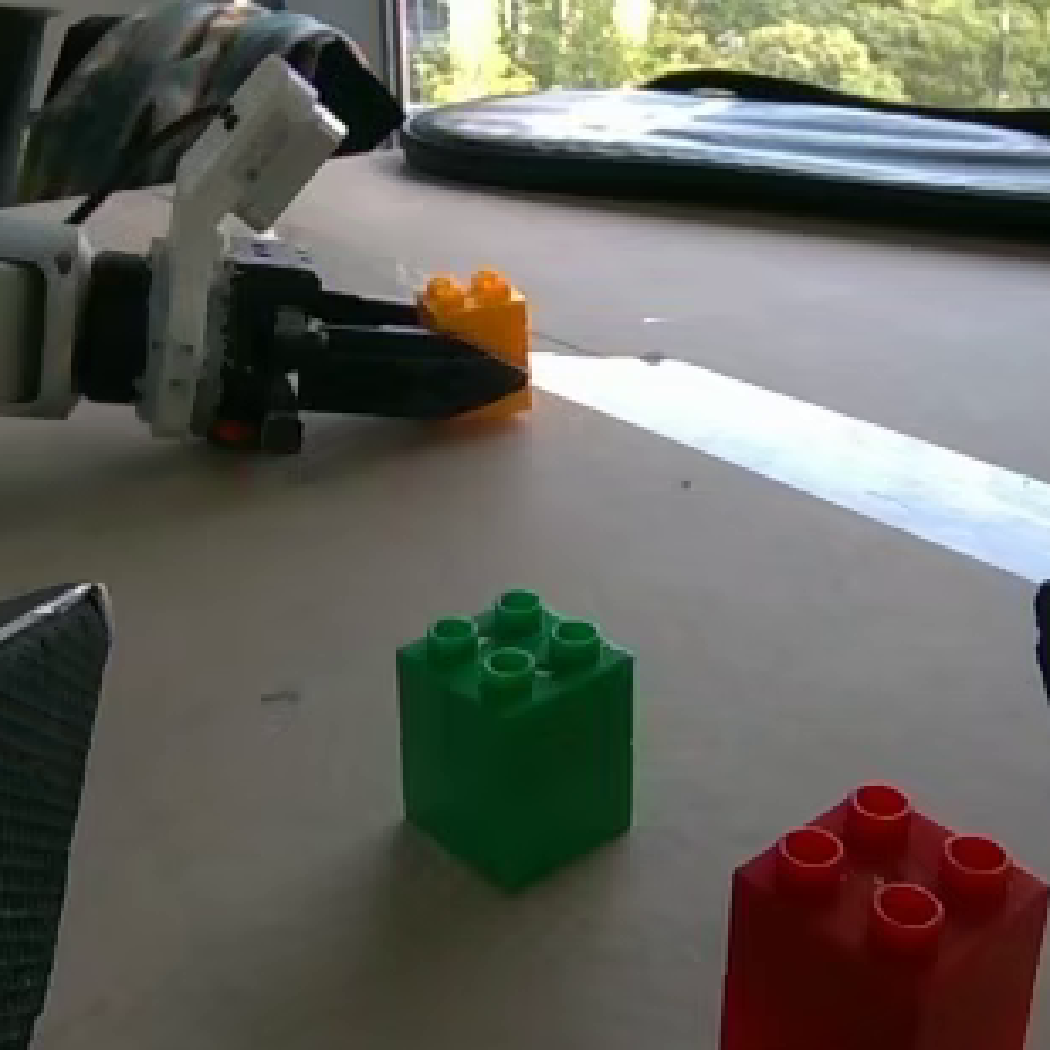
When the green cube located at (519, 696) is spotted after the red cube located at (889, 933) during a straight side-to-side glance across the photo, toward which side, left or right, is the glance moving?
left

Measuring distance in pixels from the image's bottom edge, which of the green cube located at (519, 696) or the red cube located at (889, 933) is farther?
the green cube

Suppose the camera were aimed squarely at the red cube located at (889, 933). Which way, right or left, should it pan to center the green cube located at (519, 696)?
left

